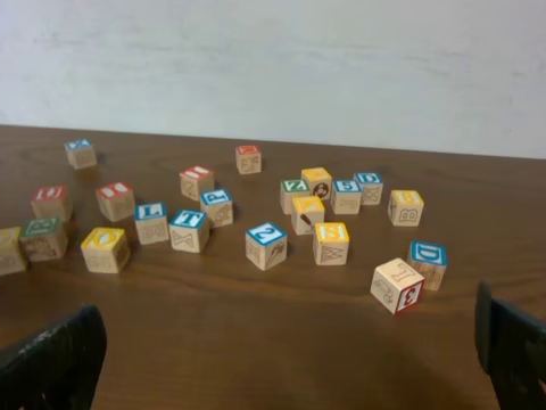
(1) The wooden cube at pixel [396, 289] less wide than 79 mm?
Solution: Yep.
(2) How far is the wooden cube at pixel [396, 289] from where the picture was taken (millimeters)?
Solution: 301 mm.
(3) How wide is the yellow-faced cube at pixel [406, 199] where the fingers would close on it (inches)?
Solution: 1.4 in.
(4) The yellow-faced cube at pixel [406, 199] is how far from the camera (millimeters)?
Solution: 408 mm.
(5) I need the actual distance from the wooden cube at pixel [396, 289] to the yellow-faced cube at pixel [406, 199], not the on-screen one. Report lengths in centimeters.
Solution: 13.8 cm.
